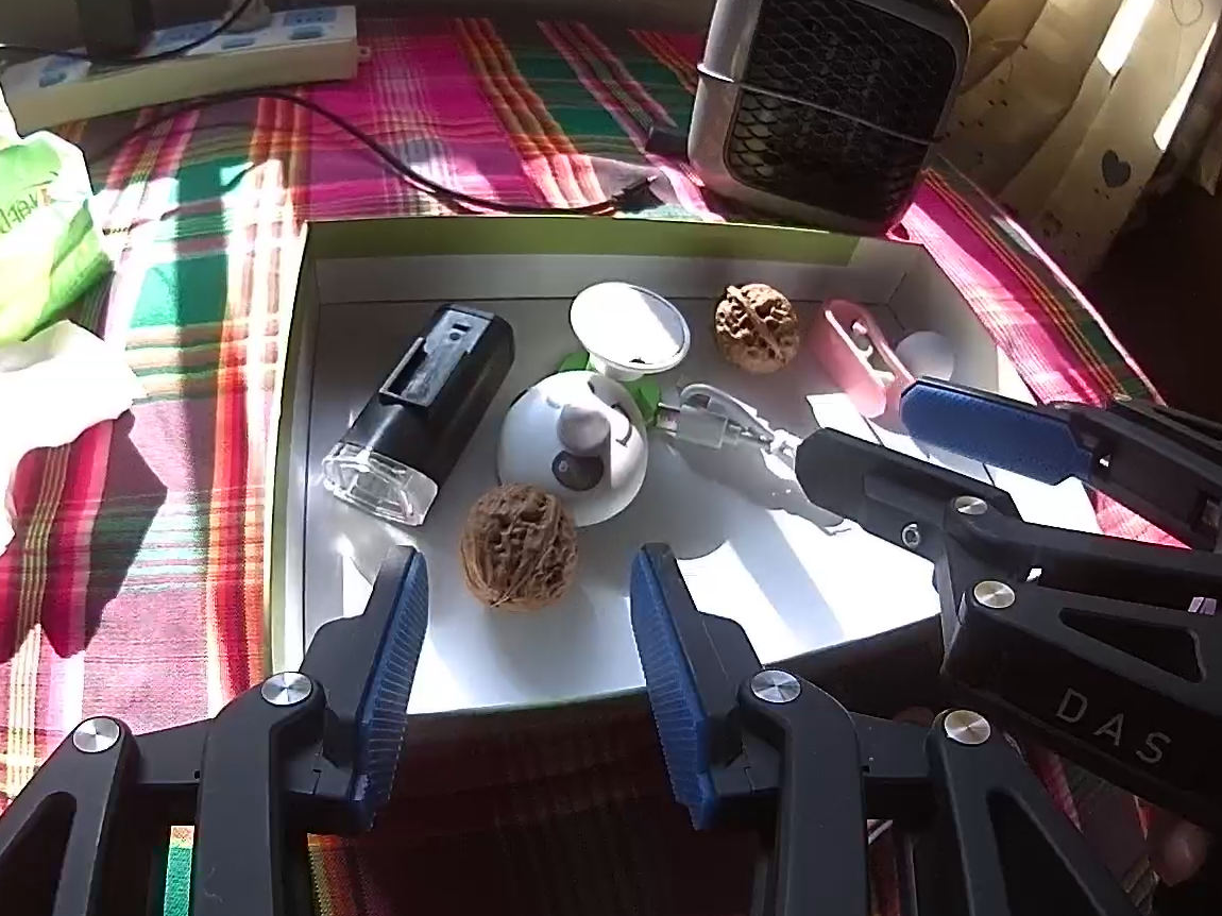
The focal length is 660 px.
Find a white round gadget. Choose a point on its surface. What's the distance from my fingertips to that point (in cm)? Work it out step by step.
Where the fingertips would meet: pixel (524, 566), depth ≈ 13.1 cm
White round gadget: pixel (571, 437), depth ≈ 16.3 cm
Forward = object depth - fingertip depth = 16.3 - 13.1 = 3.2 cm
Right of the fingertips ≈ 1.1 cm
Down from the fingertips ≈ -2.4 cm
Straight-line distance = √(forward² + right² + down²) = √(3.2² + 1.1² + (-2.4)²) = 4.1 cm
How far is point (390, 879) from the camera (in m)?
0.110
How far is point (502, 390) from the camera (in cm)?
19.7
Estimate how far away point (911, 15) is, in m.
0.201
